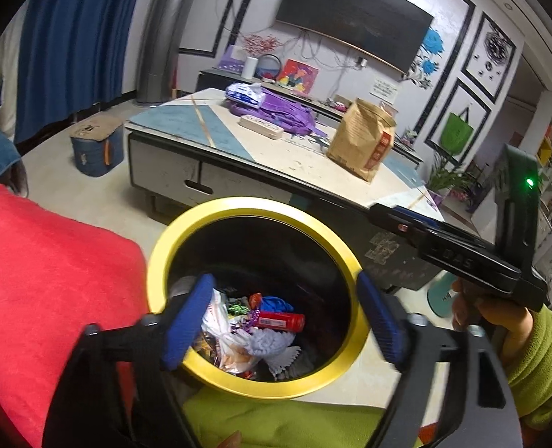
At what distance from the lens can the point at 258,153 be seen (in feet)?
2.051

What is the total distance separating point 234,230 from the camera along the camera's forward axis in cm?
33.3

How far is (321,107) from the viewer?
144.5cm

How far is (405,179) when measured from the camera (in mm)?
926

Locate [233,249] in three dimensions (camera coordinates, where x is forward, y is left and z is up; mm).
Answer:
(364, 70, -43)

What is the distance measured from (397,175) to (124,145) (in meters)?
1.560

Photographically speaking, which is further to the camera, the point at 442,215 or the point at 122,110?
the point at 442,215

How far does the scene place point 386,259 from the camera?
2.356 ft

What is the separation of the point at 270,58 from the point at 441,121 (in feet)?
5.565

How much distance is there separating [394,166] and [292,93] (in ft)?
3.339

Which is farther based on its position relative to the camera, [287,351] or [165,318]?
[287,351]

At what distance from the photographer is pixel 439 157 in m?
1.721

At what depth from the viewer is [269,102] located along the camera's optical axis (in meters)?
0.865

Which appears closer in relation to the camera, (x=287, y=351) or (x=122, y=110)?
(x=287, y=351)

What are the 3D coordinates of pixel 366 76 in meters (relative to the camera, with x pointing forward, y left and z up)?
(1.506, -0.770, 1.268)

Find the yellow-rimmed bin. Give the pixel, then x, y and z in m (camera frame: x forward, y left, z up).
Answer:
(223, 208), at (0.303, 0.072, 0.022)

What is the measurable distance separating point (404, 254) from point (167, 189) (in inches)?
34.11

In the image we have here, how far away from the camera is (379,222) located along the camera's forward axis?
174mm
